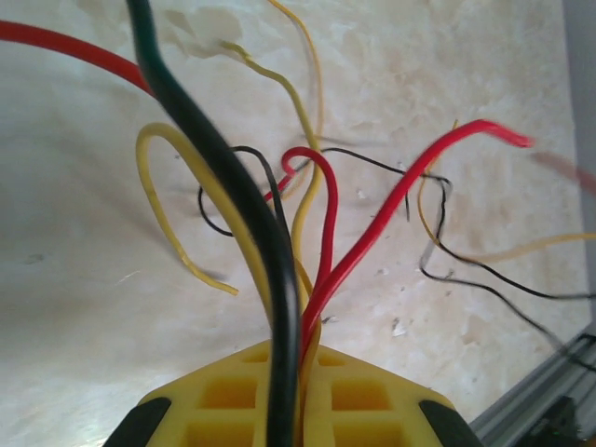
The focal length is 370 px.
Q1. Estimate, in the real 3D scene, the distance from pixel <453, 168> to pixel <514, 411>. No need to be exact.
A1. 25cm

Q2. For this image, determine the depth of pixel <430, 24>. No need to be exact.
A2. 30cm

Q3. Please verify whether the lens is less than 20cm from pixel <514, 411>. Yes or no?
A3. No

